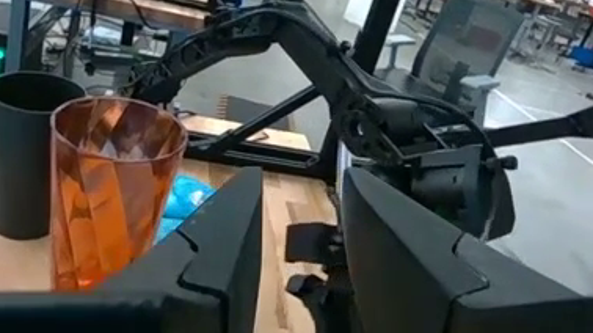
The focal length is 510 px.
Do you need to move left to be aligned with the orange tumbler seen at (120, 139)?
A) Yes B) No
A
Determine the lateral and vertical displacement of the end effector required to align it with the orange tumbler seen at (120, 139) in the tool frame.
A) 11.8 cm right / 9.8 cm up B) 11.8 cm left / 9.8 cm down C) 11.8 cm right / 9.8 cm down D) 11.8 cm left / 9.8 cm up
B
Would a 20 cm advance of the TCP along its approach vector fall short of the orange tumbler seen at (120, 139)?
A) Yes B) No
A
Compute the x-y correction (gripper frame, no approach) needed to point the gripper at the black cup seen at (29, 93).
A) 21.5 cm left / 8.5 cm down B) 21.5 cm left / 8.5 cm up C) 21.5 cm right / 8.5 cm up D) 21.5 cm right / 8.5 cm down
A
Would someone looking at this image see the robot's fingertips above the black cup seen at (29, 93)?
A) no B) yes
A
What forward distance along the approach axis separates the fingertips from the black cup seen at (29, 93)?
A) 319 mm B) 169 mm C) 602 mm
A
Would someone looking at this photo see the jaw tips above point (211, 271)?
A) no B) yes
B
